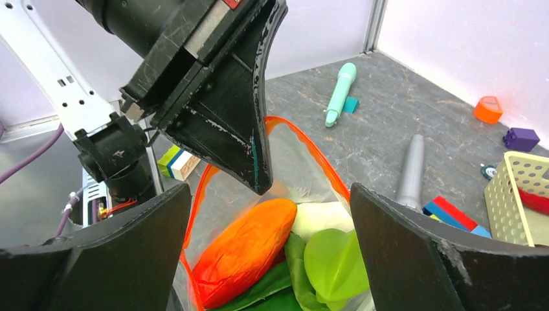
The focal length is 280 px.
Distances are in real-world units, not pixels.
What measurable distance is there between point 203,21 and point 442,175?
1.694ft

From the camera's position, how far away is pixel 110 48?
61.8cm

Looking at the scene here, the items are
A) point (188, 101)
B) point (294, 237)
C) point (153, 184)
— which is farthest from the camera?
point (153, 184)

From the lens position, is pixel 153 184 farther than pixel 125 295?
Yes

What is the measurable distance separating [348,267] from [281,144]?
10.8cm

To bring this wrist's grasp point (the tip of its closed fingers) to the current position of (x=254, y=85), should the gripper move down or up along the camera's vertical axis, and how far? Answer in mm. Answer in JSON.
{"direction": "up", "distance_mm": 57}

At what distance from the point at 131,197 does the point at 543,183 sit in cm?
65.8

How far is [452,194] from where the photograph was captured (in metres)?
0.476

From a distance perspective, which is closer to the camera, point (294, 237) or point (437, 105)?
point (294, 237)

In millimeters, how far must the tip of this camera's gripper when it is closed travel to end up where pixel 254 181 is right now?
44

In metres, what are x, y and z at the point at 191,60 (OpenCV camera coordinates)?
(-0.044, -0.051, 0.150)

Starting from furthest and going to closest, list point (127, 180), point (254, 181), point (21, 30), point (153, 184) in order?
point (153, 184)
point (127, 180)
point (21, 30)
point (254, 181)

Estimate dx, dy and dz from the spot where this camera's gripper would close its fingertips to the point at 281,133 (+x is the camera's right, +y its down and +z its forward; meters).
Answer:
(0.008, -0.032, 0.040)

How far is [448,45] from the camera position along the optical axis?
0.691 metres

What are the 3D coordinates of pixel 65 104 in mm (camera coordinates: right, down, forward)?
(-264, -66, 353)

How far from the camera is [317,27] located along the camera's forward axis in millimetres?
798

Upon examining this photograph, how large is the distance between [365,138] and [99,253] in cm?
56.2

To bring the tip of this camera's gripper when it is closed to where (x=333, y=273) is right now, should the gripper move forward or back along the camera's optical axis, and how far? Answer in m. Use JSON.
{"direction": "forward", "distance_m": 0.061}

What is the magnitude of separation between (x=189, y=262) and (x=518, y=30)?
0.752 meters

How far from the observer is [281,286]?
0.764 ft

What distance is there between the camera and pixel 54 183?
502 millimetres

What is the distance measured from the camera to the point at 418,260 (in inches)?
3.16

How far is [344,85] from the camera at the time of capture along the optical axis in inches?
26.08

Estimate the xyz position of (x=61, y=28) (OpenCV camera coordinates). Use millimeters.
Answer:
(-426, -257, 558)

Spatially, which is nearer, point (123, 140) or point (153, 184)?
point (123, 140)

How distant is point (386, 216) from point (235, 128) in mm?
104

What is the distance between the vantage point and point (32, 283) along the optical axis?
5.3cm
